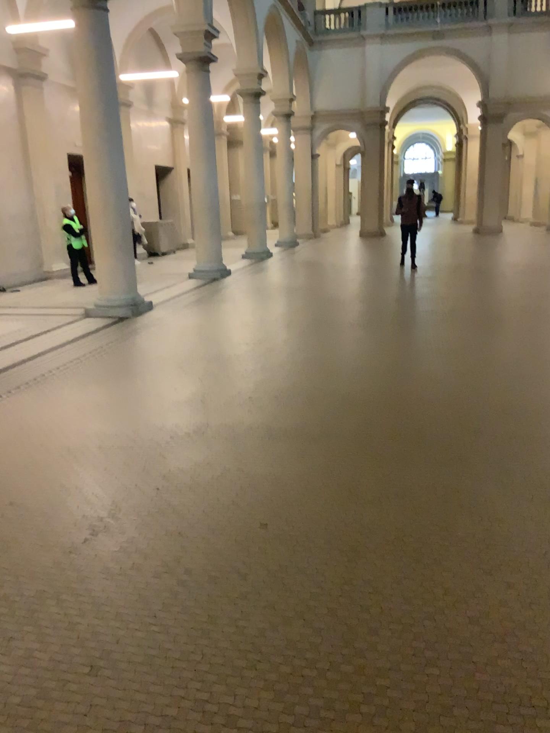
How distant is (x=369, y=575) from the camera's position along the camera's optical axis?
98.3 inches

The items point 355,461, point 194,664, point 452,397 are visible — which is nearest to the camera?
point 194,664

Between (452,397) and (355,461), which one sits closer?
(355,461)

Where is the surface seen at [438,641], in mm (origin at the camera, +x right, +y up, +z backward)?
(571, -982, -2117)

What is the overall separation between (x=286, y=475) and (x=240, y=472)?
0.27 m

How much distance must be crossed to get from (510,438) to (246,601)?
2.20 meters

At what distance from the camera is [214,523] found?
2957 millimetres

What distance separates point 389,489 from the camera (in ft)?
10.6

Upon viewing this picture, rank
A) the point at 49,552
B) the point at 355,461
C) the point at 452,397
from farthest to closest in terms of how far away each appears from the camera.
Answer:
the point at 452,397
the point at 355,461
the point at 49,552

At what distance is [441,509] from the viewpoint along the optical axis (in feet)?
9.84

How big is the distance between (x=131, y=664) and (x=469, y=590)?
1293 mm

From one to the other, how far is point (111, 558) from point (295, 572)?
816 mm

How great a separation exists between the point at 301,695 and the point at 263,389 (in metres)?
3.15

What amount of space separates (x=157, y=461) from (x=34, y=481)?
70cm

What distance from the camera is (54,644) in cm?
217

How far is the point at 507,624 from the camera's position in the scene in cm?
219

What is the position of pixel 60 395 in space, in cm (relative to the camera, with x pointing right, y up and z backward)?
(-173, -30, -495)

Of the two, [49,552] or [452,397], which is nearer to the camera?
[49,552]

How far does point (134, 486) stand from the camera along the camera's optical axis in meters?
3.38

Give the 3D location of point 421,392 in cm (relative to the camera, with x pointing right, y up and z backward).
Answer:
(114, -26, -471)

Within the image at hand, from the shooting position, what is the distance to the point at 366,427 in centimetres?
411

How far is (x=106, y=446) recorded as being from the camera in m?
3.93
